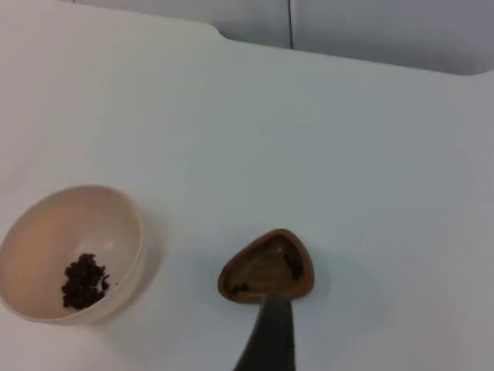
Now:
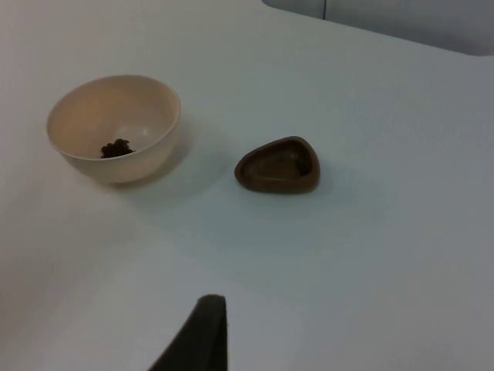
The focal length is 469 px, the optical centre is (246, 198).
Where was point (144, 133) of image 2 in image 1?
[110, 243]
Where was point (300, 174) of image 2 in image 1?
[292, 275]
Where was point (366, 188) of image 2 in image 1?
[368, 282]
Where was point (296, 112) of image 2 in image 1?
[276, 184]
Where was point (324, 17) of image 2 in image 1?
[289, 44]
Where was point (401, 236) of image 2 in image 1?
[417, 345]
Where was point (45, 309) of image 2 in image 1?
out of view
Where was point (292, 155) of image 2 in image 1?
[279, 249]
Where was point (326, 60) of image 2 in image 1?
[300, 107]
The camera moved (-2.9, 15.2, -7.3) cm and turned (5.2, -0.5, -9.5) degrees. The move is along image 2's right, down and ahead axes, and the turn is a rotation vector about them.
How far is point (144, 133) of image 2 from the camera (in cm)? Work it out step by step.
Match in image 1: (110, 243)
Lens distortion: small
With the camera's turn undone = (110, 243) rotated by (-5.2, 0.5, 9.5) degrees = (104, 263)
Disparity in y = 263 - 133 = 130 px
Pixels from centre = 263 - 198 = 65 px
Depth = (focal length * move down - pixels from centre * move ahead) / disparity = (469 * 15.2 - 65 * (-7.3)) / 130 = (7128.8 - (-474.5)) / 130 = 7603.3 / 130 = 58.5 cm
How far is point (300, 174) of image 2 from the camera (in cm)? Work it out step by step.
Match in image 1: (292, 275)
Lens distortion: small
With the camera's turn undone = (292, 275) rotated by (-5.2, 0.5, 9.5) degrees = (280, 326)
Disparity in y = 326 - 174 = 152 px
Pixels from centre = 326 - 198 = 128 px
Depth = (focal length * move down - pixels from centre * move ahead) / disparity = (469 * 15.2 - 128 * (-7.3)) / 152 = (7128.8 - (-934.4)) / 152 = 8063.2 / 152 = 53.0 cm
